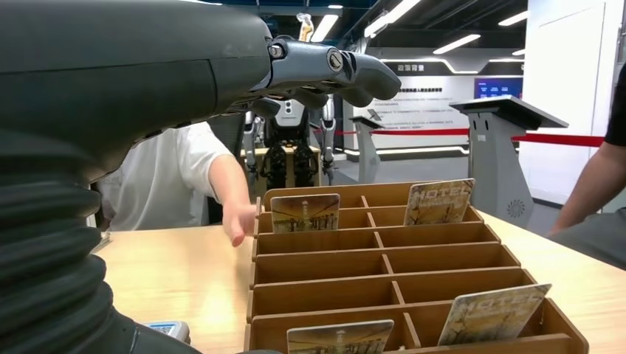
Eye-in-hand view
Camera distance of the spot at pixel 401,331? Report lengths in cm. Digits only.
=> 20.5
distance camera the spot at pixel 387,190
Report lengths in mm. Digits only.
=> 307
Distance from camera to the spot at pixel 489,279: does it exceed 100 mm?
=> Yes.
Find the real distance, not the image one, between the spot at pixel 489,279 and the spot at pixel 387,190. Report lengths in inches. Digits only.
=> 4.5
